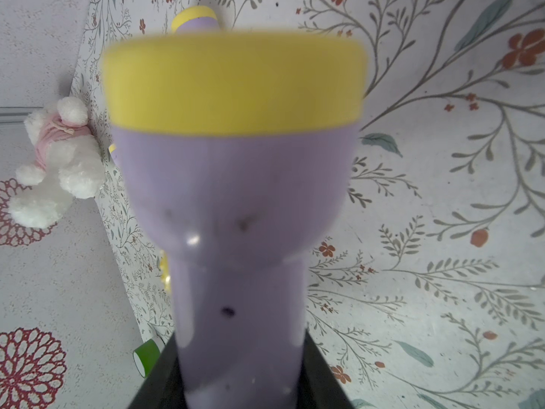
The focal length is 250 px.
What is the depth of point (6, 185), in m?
0.66
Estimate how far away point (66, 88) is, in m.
0.67
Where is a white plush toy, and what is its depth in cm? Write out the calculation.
Position in the image: (64, 174)
Opposite edges: (50, 225), (74, 97)
Apparent size = √((74 - 50)² + (225 - 97)²) = 130 px
Real size ≈ 25.2 cm
Distance from the camera = focal length × real size / apparent size = 250 × 25.2 / 130 = 48.5 cm
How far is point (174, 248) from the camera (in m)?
0.06
